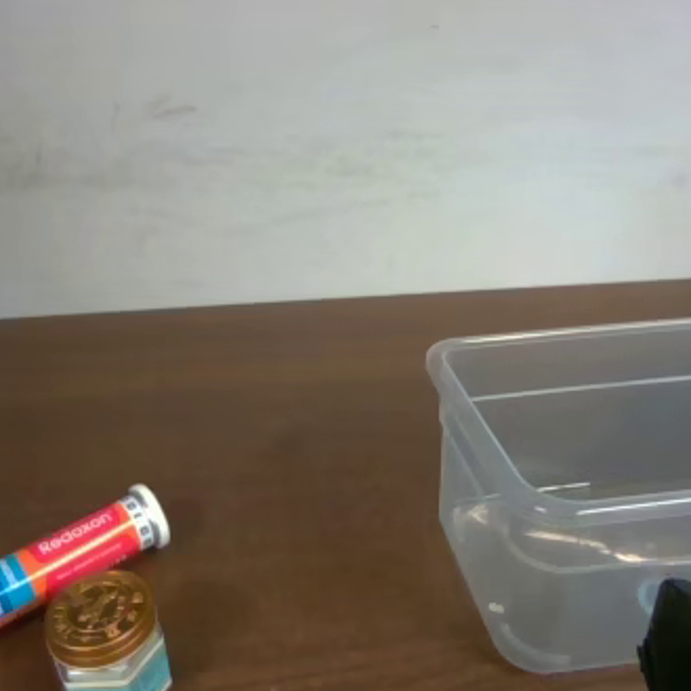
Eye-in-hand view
How far into the scene is the jar, counting from the camera? A rough figure will do.
245 mm

How far forward is the container at (654, 442), measured from the fingertips along where the gripper points? A rough figure will do.
251 mm

how much do i slide the jaws over and up or down so they're lined up on the jar
A rough figure will do.
Left: 79 mm / down: 117 mm

You're trying to reach the container at (654, 442). Move left or right?
Right

